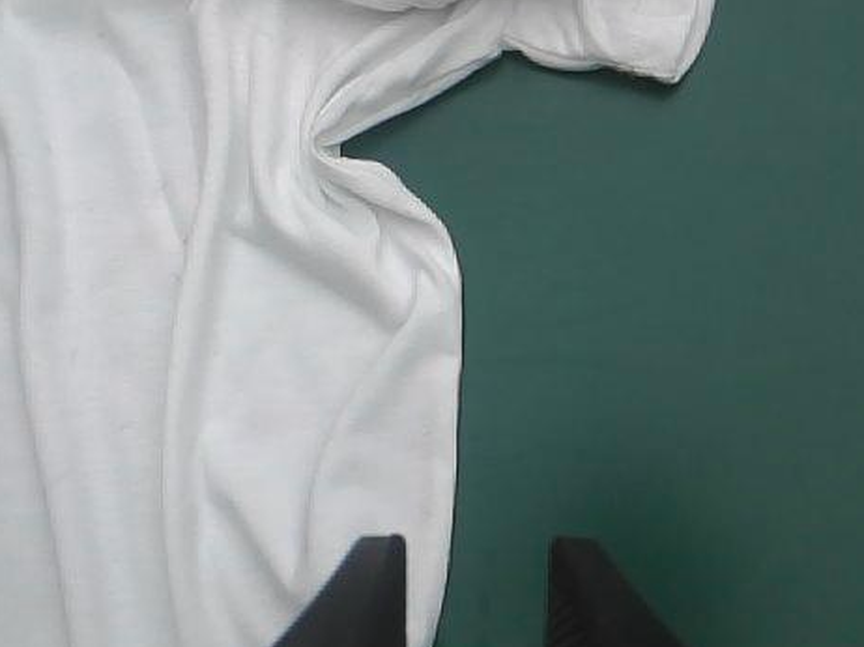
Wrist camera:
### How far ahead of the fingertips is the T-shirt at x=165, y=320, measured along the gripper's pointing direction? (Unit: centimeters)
roughly 22.7 cm

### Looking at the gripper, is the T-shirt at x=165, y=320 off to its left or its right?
left

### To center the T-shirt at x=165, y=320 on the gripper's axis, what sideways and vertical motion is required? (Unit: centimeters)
left 11.5 cm / down 3.6 cm

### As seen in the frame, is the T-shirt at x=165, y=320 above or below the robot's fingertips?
above

